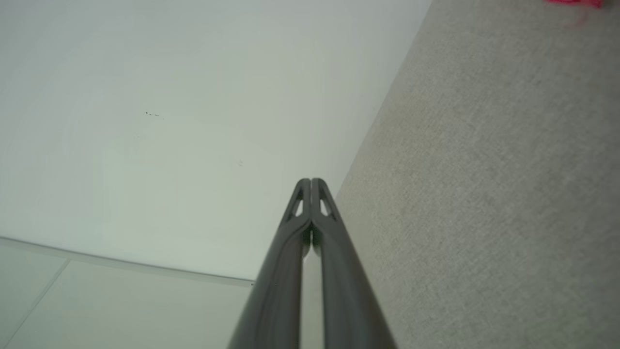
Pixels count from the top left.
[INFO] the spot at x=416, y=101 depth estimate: 11in
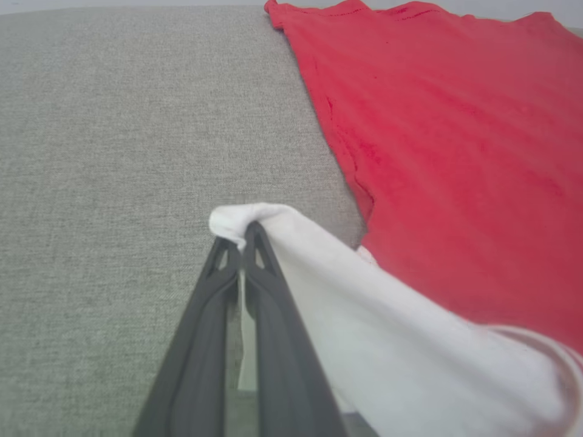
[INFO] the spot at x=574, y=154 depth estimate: 8in
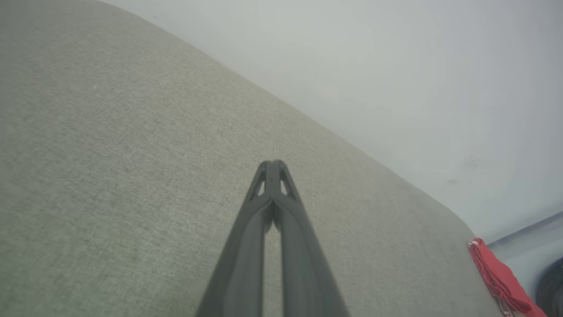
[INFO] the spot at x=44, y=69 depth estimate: 8in
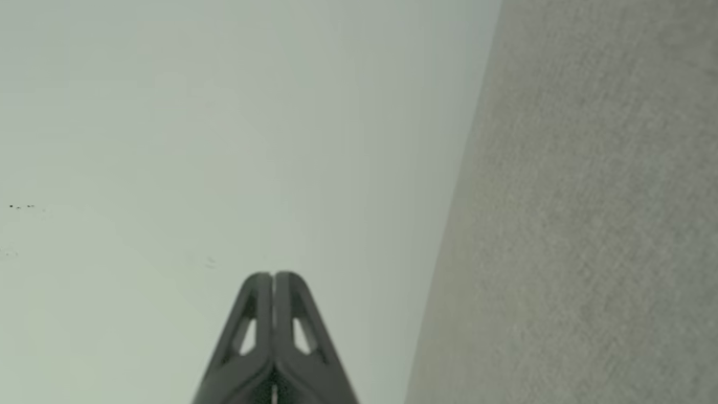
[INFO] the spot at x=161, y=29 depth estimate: 21in
